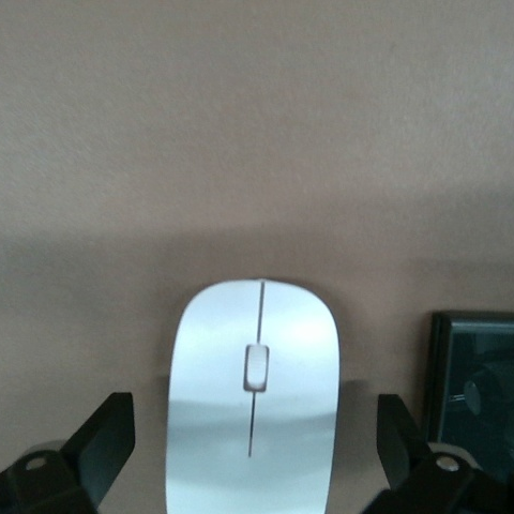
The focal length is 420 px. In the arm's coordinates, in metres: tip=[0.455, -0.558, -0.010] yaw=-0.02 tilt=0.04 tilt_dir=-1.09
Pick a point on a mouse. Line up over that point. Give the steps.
Mouse: at (253, 403)
Where the gripper would land: (255, 418)
Offset right in the image: about 0.001 m
Offset up in the image: about 0.021 m
Image right, in the arm's axes = (cos(yaw), sin(yaw)) = (cos(-0.02), sin(-0.02)) = (1.000, -0.020)
Image up, in the arm's axes = (-sin(yaw), cos(yaw)) = (0.020, 1.000)
Move = offset right * image right + offset up * image up = 0.001 * (1.000, -0.020) + 0.021 * (0.020, 1.000) = (0.001, 0.021) m
Goal = tip + move = (0.455, -0.558) + (0.001, 0.021) = (0.456, -0.537) m
Length of the move = sqrt(0.001^2 + 0.021^2) = 0.021 m
Lined up already (within 0.02 m)? 0.021 >= 0.02, so no
